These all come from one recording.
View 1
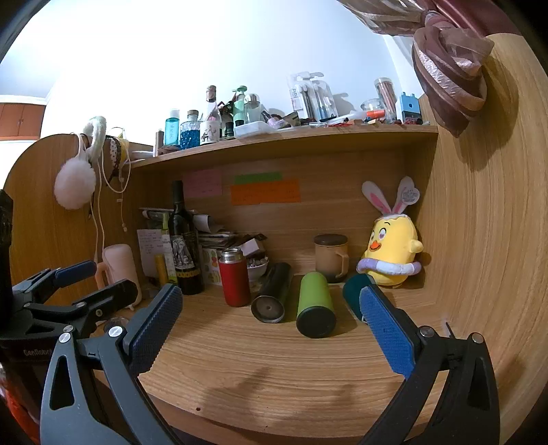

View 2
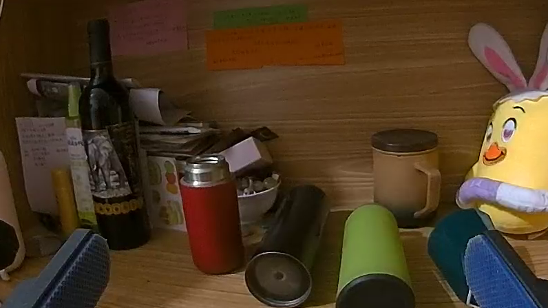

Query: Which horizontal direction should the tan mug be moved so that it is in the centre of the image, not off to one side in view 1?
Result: Right
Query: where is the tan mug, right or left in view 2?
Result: Right
